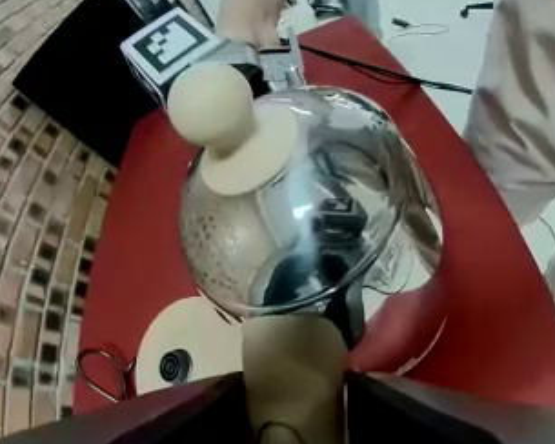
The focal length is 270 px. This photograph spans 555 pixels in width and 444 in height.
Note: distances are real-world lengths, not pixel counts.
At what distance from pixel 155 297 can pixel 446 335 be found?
0.335 m

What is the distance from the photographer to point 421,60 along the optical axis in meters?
1.499

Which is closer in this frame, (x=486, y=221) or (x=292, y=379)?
(x=292, y=379)

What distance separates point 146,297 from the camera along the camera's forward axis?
348 millimetres

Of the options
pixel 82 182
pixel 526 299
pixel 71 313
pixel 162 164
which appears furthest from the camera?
pixel 82 182

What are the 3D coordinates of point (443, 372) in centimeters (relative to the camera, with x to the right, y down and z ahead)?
(13.1, 12.0, 17.9)

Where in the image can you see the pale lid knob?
[210, 106]

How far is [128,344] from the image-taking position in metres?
0.324

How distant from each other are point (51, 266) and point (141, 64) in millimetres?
621

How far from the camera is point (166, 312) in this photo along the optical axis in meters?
0.301

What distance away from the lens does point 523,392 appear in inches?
5.69

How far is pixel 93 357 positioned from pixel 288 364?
1.326 feet

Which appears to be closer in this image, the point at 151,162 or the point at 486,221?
the point at 486,221

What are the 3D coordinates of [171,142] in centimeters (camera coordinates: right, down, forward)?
(-21.0, -15.8, 52.1)

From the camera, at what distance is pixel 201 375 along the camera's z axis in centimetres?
23.9

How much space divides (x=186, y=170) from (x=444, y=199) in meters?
0.385

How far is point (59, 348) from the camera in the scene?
20.00 inches

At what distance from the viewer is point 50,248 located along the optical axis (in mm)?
577
